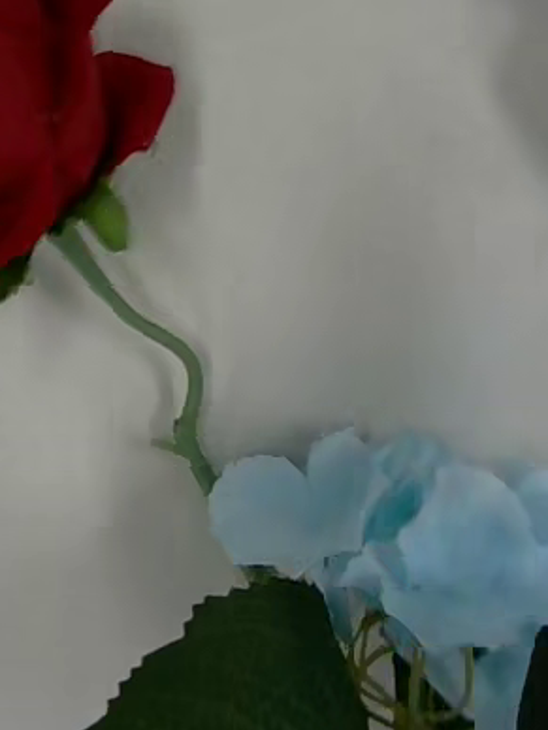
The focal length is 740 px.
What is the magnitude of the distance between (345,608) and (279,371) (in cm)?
7.0

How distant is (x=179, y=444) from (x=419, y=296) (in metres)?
0.088

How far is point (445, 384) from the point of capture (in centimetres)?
24.9

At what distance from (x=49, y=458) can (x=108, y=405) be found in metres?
0.024

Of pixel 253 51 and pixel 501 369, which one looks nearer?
pixel 253 51

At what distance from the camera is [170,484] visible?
235 millimetres

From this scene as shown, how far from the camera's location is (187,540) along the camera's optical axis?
0.796 feet

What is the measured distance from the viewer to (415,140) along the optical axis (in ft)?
0.725

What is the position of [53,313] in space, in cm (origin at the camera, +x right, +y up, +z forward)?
(-6.4, 1.5, 20.9)

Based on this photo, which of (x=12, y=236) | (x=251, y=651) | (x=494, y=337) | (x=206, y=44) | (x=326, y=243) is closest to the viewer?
(x=12, y=236)

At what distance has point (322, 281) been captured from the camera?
0.227 m

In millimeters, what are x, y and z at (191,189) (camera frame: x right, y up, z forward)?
(-24, 51, 208)

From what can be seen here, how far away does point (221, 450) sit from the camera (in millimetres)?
236

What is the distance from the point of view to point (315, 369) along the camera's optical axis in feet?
0.774

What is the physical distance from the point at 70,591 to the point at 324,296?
0.405 ft

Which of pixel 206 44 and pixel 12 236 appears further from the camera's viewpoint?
pixel 206 44

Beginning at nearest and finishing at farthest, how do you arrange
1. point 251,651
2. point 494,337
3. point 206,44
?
point 251,651, point 206,44, point 494,337

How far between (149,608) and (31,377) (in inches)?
3.47

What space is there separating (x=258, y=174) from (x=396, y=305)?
61 mm

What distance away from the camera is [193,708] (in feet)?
0.523

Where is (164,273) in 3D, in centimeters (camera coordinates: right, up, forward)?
(-3.2, 2.7, 21.4)

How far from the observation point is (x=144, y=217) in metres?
0.207

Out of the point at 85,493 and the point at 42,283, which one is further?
the point at 85,493
